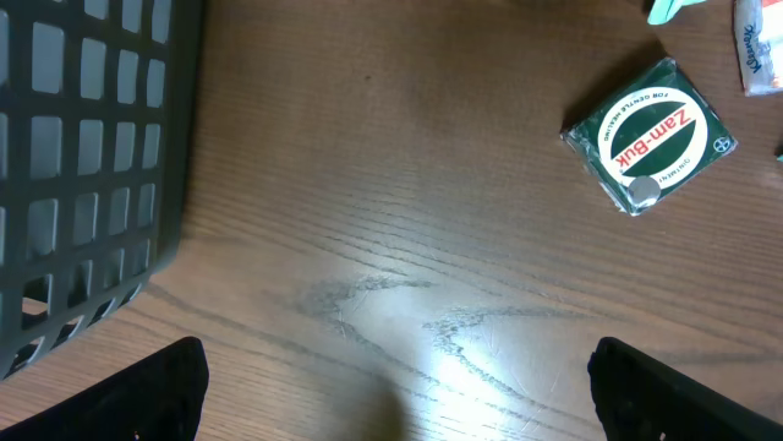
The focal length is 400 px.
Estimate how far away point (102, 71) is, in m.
0.19
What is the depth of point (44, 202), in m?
0.17
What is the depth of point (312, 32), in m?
0.26
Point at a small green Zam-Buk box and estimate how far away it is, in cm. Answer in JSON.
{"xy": [653, 135], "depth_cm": 21.5}
